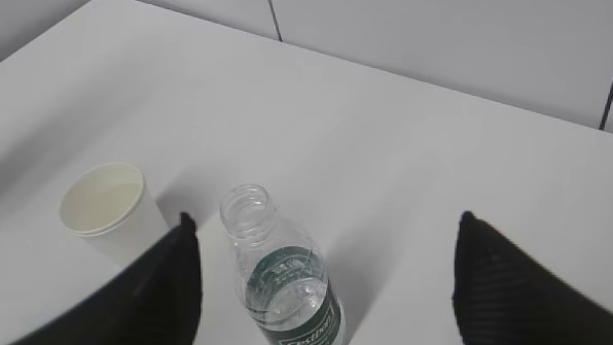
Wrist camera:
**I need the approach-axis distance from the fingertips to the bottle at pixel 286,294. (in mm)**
145 millimeters.

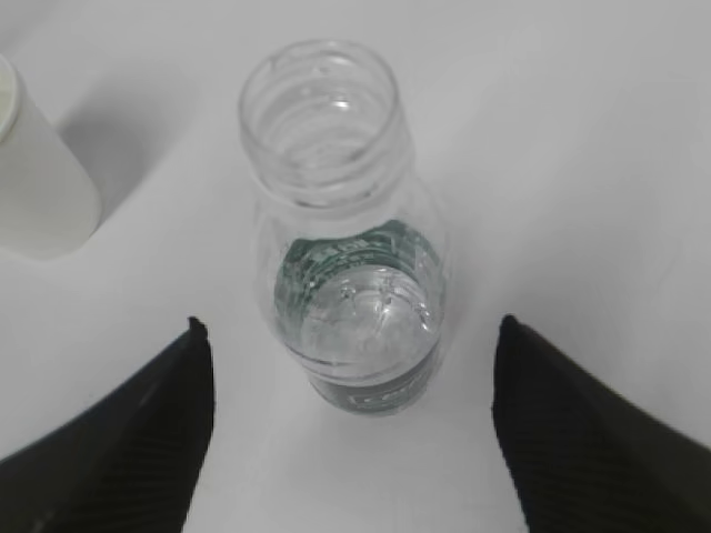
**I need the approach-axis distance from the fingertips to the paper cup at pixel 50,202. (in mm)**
136 millimeters.

